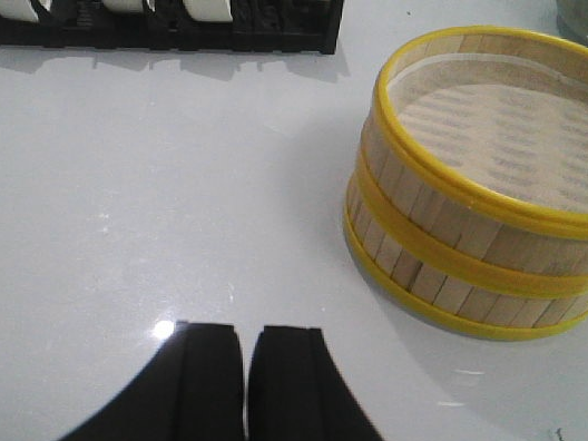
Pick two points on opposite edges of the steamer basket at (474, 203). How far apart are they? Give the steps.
Real span ≈ 24.4 cm
Edge pixels: (473, 28), (473, 333)
Apparent span = 333 - 28 = 305 px
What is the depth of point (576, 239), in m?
0.323
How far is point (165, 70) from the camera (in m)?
0.611
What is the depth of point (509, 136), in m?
0.415
